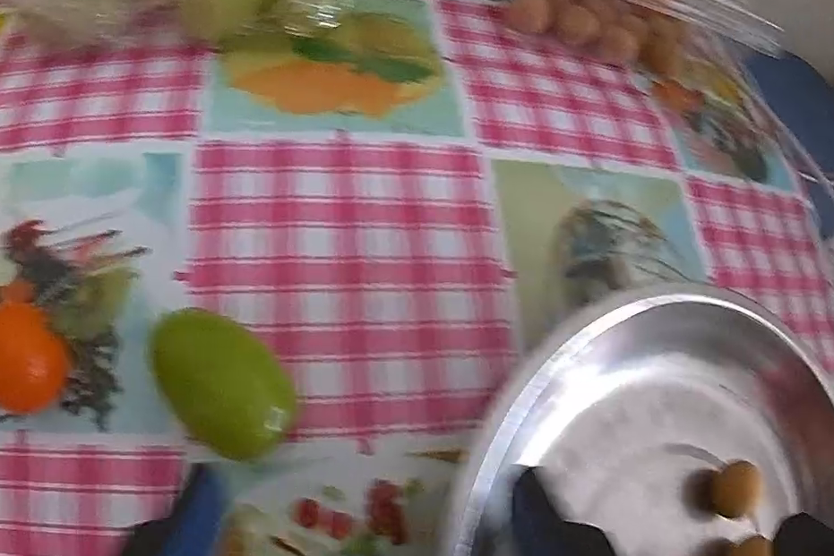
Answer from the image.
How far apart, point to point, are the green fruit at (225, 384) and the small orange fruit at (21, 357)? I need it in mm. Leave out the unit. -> 68
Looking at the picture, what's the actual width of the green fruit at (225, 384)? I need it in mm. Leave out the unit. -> 35
